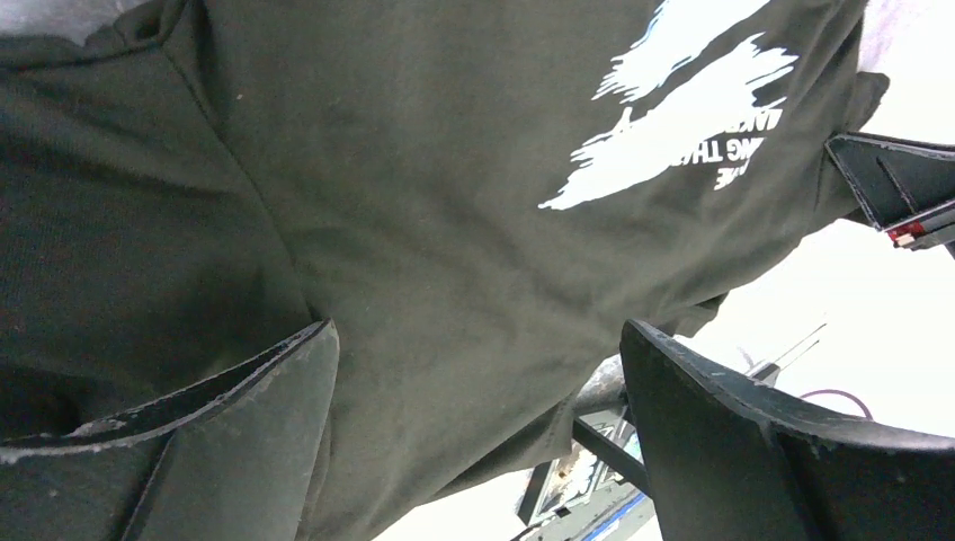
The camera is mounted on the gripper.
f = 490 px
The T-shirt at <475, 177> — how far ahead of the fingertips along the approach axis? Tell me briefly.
Still 6 cm.
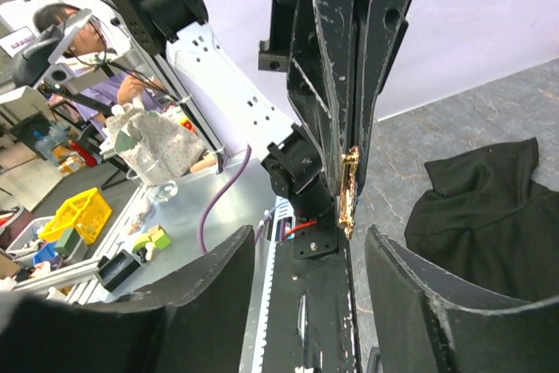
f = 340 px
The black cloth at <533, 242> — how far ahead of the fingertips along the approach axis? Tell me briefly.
Still 12 cm.
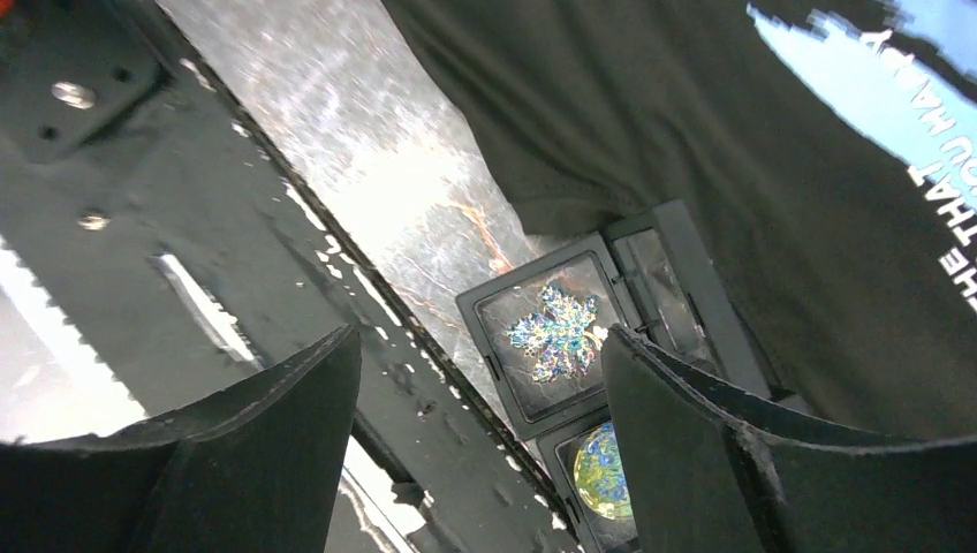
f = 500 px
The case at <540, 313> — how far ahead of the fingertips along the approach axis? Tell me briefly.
Still 4 cm.
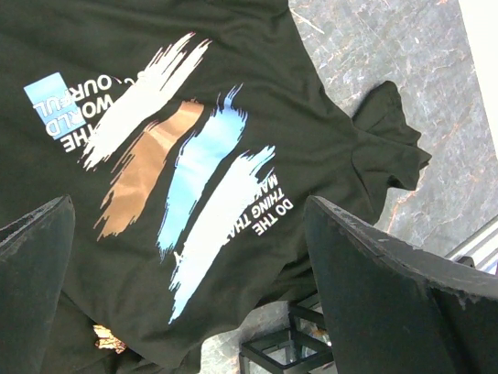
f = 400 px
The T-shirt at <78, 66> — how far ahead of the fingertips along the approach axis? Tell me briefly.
Still 20 cm.
